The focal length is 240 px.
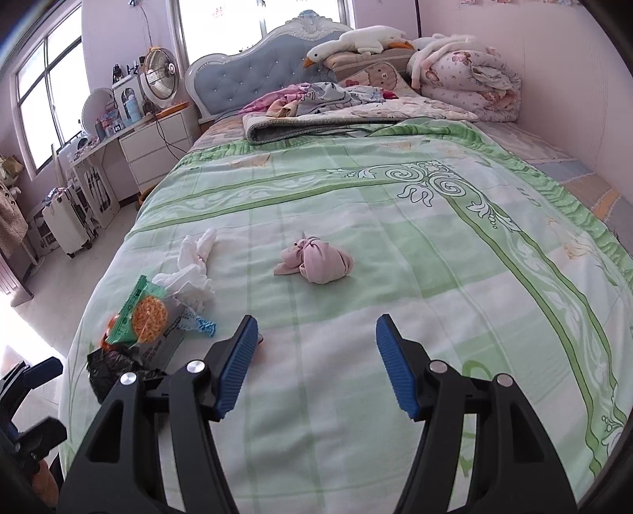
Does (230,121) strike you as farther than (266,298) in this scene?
Yes

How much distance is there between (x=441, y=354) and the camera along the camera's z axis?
17.0 centimetres

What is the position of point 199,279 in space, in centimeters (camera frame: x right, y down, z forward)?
(-11.3, 2.1, 21.0)

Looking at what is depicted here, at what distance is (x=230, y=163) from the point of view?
0.522 meters

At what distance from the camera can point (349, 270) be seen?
24.7cm

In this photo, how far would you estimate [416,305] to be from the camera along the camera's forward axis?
210 mm

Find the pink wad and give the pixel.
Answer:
[316, 261]

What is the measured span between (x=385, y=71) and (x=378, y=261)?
1420 mm

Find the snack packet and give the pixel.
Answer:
(138,316)

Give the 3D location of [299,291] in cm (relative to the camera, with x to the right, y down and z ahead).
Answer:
(-1.9, 3.4, 23.9)

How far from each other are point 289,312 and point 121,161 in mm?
2547

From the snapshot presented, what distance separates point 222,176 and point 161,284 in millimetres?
337

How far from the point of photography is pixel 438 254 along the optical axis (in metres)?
0.256

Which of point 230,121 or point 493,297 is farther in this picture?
point 230,121

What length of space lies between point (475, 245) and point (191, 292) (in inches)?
12.76

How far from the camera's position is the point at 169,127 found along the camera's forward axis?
1.305 m

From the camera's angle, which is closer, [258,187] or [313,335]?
[313,335]

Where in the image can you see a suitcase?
(65, 225)

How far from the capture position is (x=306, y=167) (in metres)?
0.464

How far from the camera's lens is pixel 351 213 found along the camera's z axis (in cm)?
33.0
